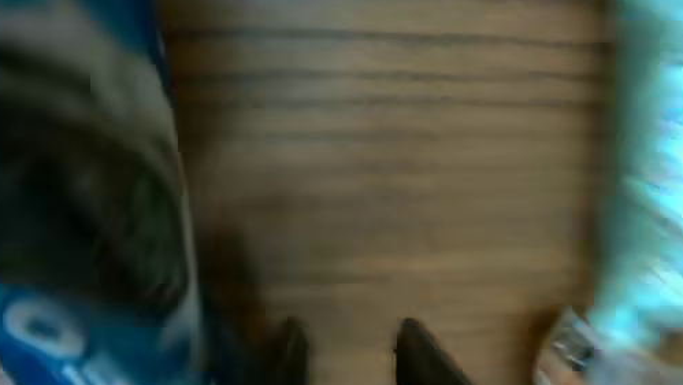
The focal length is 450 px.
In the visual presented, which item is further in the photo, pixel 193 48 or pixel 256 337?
pixel 256 337

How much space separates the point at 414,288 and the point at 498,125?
0.057 m

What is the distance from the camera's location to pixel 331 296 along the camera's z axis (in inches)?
5.22

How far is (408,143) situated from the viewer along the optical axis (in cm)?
12.3

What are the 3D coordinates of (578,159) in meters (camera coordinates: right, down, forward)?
(0.080, -0.011, 0.147)

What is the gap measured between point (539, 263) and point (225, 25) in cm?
13.1

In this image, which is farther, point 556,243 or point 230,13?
point 556,243

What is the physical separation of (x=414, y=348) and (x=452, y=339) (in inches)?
3.45

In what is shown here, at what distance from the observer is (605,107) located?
0.469ft

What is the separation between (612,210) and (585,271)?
0.096 feet

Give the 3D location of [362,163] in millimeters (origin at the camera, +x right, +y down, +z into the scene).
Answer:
(6, -8, 120)

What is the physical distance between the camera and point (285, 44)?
102mm

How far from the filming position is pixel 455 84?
12.1 centimetres

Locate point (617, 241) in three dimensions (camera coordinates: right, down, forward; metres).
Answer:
(0.098, 0.017, 0.154)

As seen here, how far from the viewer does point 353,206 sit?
12.4cm

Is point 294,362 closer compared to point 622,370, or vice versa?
point 294,362

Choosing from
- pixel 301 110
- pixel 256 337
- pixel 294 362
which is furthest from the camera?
pixel 256 337

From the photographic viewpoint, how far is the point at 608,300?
160 millimetres

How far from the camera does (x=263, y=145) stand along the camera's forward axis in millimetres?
109

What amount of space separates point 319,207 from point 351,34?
45 mm

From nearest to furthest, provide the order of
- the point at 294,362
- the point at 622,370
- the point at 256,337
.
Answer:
1. the point at 294,362
2. the point at 256,337
3. the point at 622,370

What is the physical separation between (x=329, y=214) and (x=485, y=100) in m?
0.055

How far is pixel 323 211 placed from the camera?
0.398 ft
